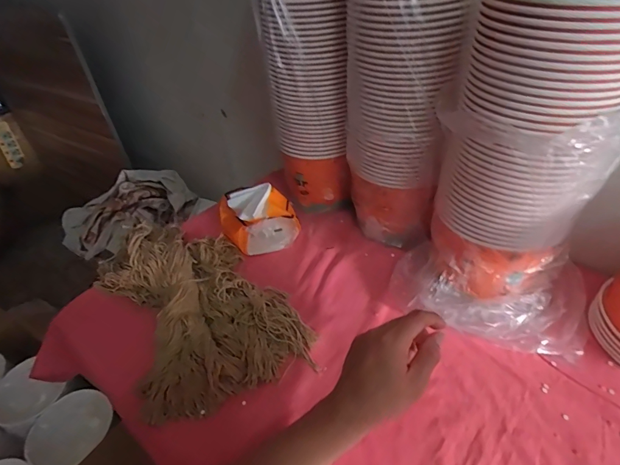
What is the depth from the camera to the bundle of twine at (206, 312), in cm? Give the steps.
Edges: (140, 223), (210, 414)
Real size across the line of sight ≈ 30.7 cm
Apparent size = sqrt((210 - 140)^2 + (414 - 223)^2) = 203 px
Focal length ≈ 390 px
Distance from the camera = focal length * real size / apparent size = 390 * 30.7 / 203 = 59.0 cm
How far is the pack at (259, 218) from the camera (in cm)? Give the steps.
Edges: (220, 219), (298, 220)
Real size across the line of sight ≈ 14.1 cm
Apparent size = sqrt((298 - 220)^2 + (220 - 219)^2) = 78 px
Distance from the camera = focal length * real size / apparent size = 390 * 14.1 / 78 = 70.5 cm
